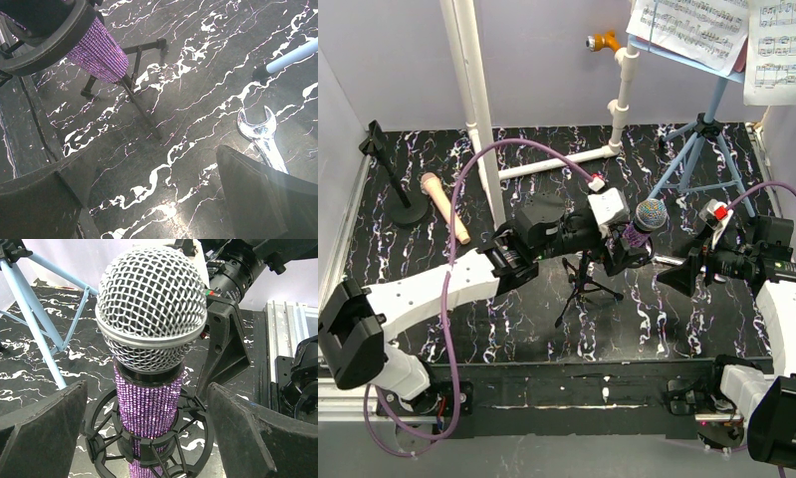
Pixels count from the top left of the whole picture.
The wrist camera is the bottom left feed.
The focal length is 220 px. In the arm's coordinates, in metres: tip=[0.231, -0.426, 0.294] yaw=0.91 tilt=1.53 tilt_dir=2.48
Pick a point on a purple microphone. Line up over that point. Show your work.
Purple microphone: pixel (151, 313)
Going straight down, the gripper lands at: (146, 386)
Offset right in the image ≈ 0.007 m
Offset up in the image ≈ -0.012 m, after correcting for the viewing angle (in raw pixels, the point is above the landing spot)
Image right, in the arm's axes = (cos(yaw), sin(yaw)) = (cos(0.91), sin(0.91)) = (0.614, 0.790)
Image up, in the arm's axes = (-sin(yaw), cos(yaw)) = (-0.790, 0.614)
Move = offset right * image right + offset up * image up = 0.007 * (0.614, 0.790) + (-0.012) * (-0.790, 0.614) = (0.014, -0.002) m
Target = tip + move = (0.231, -0.426) + (0.014, -0.002) = (0.245, -0.428) m
Length of the move = sqrt(0.014^2 + (-0.002)^2) = 0.014 m
Lined up to begin with (within 0.02 m)? 0.014 < 0.02, so yes
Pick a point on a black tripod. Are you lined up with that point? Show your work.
Black tripod: pixel (98, 444)
Going straight down, the gripper lands at: (146, 386)
Offset right in the image ≈ -0.037 m
Offset up in the image ≈ -0.031 m
Image right, in the arm's axes = (cos(yaw), sin(yaw)) = (cos(0.91), sin(0.91)) = (0.614, 0.790)
Image up, in the arm's axes = (-sin(yaw), cos(yaw)) = (-0.790, 0.614)
Move = offset right * image right + offset up * image up = -0.037 * (0.614, 0.790) + (-0.031) * (-0.790, 0.614) = (0.002, -0.048) m
Target = tip + move = (0.231, -0.426) + (0.002, -0.048) = (0.233, -0.474) m
Length of the move = sqrt(0.002^2 + (-0.048)^2) = 0.048 m
Lined up (within 0.02 m)? 0.048 >= 0.02, so no
